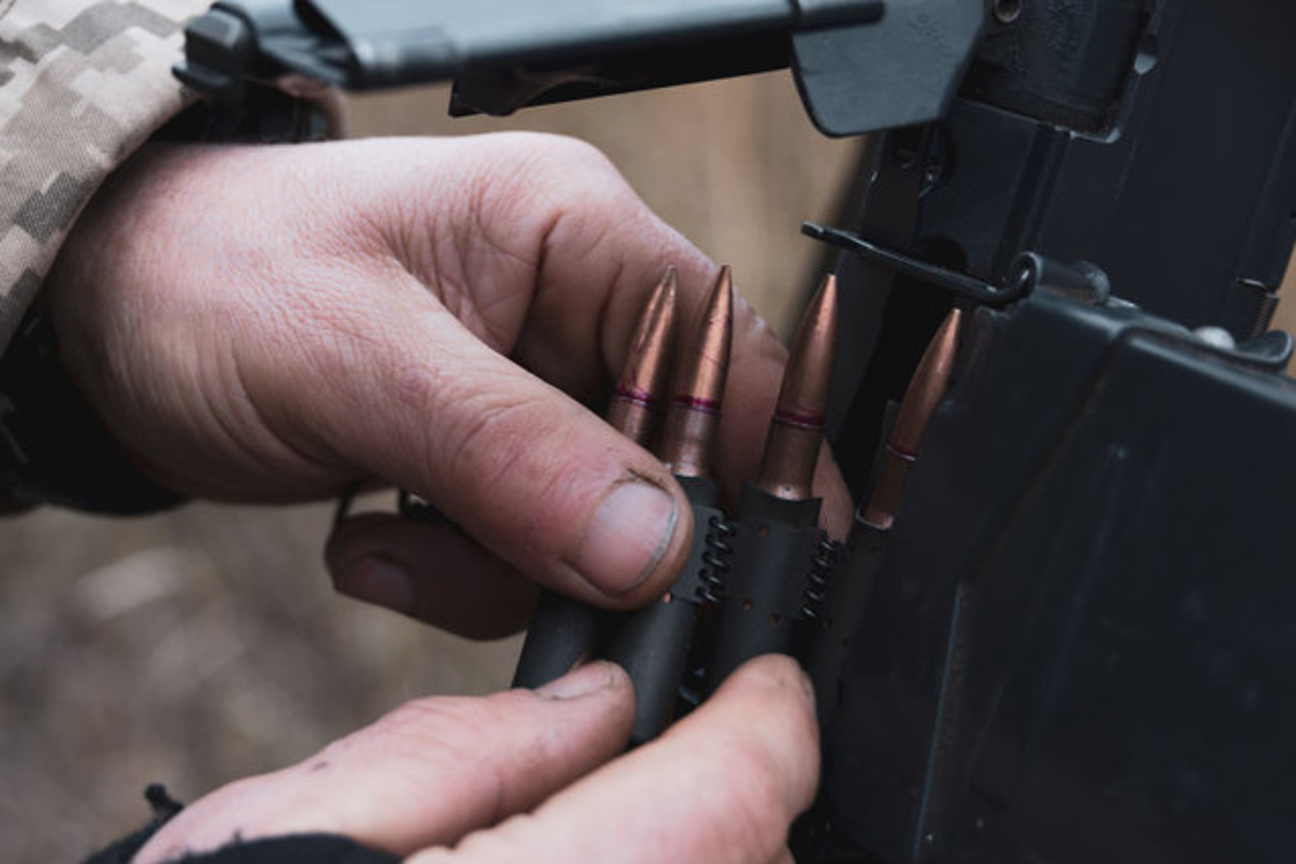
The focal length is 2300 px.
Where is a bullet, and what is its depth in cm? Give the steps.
Pixel: (691, 467)
Endpoints: (646, 740), (724, 267)
Apparent size = sqrt((724 - 646)^2 + (740 - 267)^2) = 479 px
Real size: about 6.2 cm
Distance from the camera = focal length * real size / apparent size = 2300 * 6.2 / 479 = 29.8 cm
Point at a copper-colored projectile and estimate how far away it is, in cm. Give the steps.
Pixel: (803, 400)
Endpoints: (781, 498), (832, 274)
Apparent size = sqrt((832 - 781)^2 + (498 - 274)^2) = 230 px
Real size: about 3.0 cm
Distance from the camera = focal length * real size / apparent size = 2300 * 3.0 / 230 = 30.0 cm
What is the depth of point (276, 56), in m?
0.235
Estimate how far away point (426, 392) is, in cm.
31.3
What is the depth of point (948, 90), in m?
0.278
